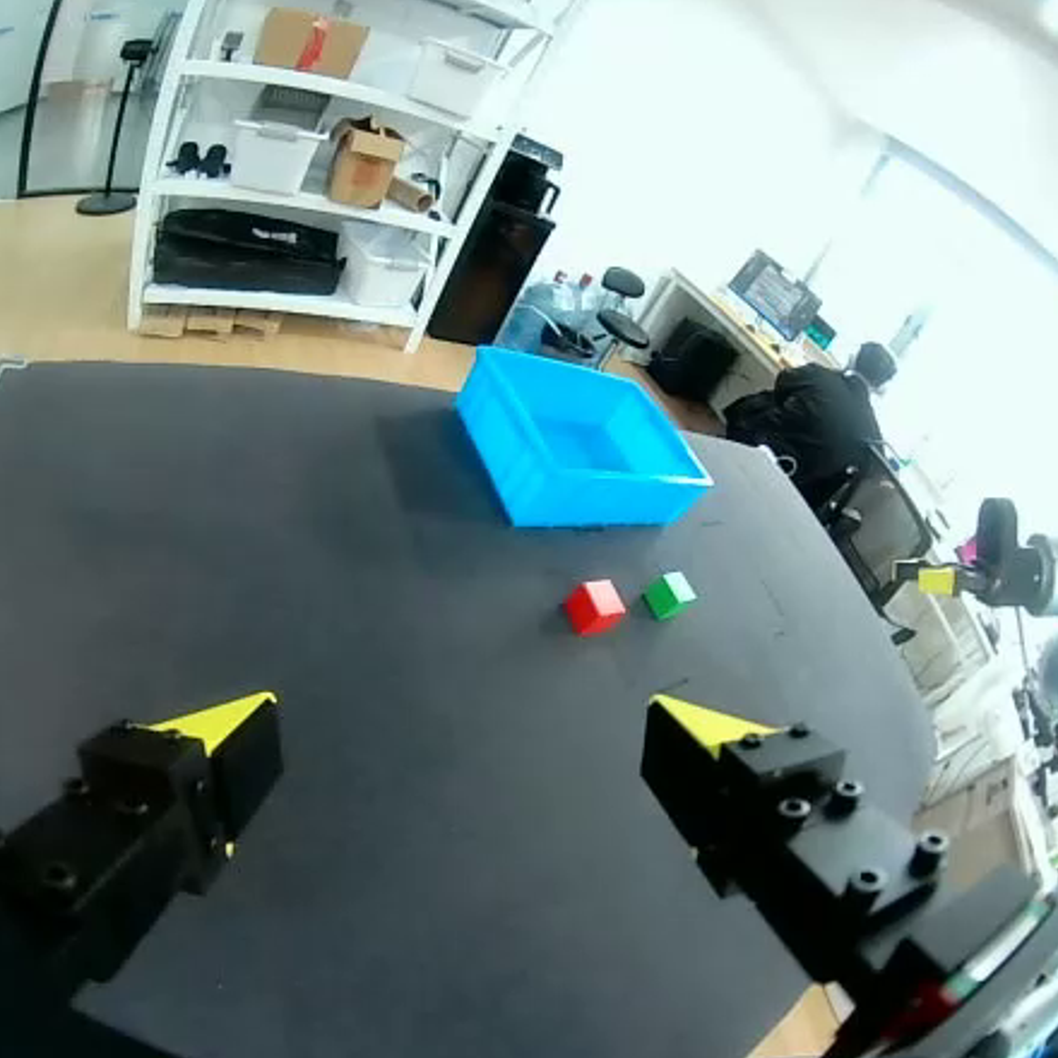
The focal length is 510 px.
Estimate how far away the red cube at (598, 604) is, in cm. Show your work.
True size: about 4.4 cm
Edge pixels: (567, 620), (619, 594)
Size in the image = sqrt((619 - 567)^2 + (620 - 594)^2) = 58 px
Depth = focal length * true size / size in the image = 510 * 4.4 / 58 = 38.7 cm
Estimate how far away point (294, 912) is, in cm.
17.0
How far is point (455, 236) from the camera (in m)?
1.66
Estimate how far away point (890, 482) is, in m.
1.29
